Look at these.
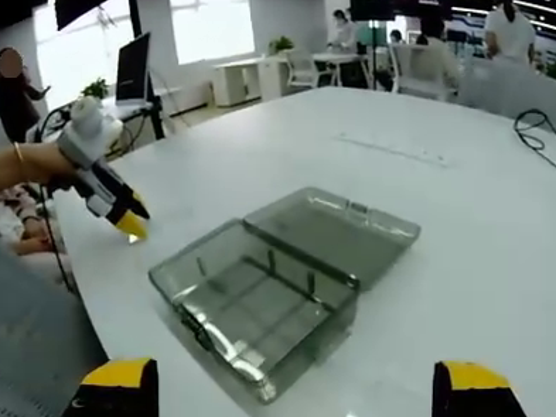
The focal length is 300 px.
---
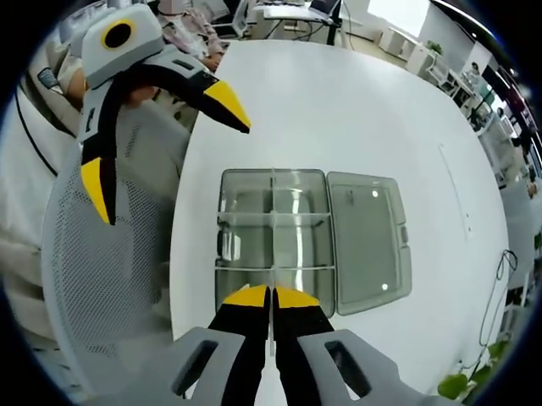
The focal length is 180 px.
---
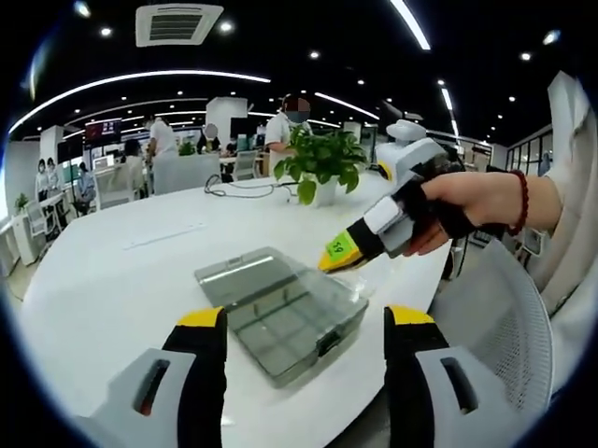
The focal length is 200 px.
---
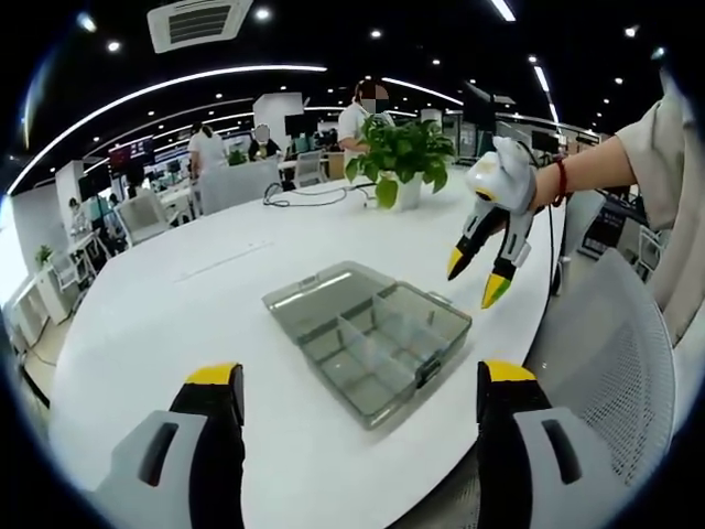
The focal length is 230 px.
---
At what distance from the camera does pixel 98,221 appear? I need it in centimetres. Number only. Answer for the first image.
46.2
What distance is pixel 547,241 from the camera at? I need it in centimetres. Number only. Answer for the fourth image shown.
49.0
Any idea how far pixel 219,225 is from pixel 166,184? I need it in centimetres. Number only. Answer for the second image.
14.3
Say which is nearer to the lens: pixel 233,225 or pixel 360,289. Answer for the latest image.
pixel 360,289
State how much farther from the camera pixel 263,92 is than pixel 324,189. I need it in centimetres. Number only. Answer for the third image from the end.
10.9
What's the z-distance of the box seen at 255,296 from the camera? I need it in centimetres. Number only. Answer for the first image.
27.9
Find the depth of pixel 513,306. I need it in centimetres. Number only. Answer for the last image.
29.9
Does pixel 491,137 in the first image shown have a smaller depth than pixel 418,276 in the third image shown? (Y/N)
N.
